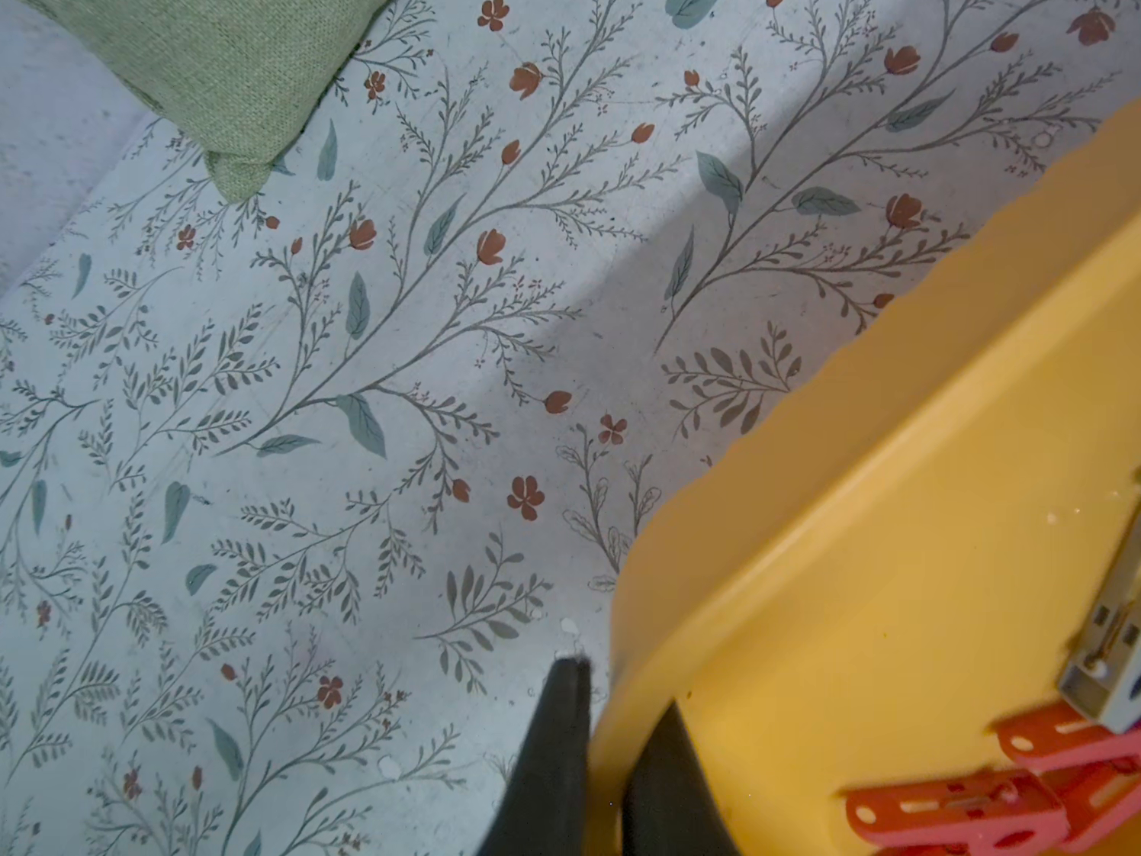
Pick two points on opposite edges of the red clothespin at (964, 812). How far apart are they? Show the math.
Actual span ≈ 5.1 cm
Edges: (846, 812), (1064, 812)
Span in the image = 1064 - 846 = 218 px
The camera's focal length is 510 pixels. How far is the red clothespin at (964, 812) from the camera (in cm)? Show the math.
Distance from the camera = focal length · actual span / span in the image = 510 · 5.1 / 218 = 11.9 cm
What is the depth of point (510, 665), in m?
0.208
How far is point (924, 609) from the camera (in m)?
0.123
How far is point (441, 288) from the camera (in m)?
0.239
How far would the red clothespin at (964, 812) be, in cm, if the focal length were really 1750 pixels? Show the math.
Distance from the camera = focal length · actual span / span in the image = 1750 · 5.1 / 218 = 40.9 cm
